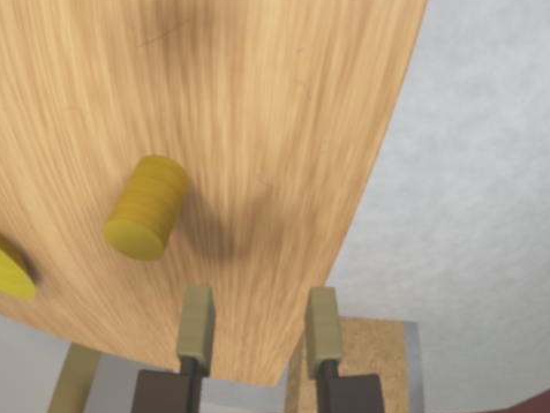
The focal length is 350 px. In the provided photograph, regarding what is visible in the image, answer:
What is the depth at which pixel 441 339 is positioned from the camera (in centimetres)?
191.7

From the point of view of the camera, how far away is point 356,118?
6.34 inches

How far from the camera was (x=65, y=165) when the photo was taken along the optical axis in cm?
20.3

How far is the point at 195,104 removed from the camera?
0.16 m

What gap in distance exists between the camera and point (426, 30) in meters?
0.69

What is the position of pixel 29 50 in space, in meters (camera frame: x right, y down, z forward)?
(-0.131, -0.083, 0.142)

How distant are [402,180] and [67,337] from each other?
974 mm

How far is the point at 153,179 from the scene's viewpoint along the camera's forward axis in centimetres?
17.7

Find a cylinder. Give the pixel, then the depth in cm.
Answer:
[147, 209], 16.4 cm

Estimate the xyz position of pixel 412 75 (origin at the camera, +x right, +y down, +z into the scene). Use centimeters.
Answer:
(34.4, -32.3, 78.4)

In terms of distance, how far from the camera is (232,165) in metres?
0.19

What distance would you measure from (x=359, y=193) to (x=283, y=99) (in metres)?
0.07

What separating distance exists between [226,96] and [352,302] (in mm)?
1594

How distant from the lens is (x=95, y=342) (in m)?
0.49
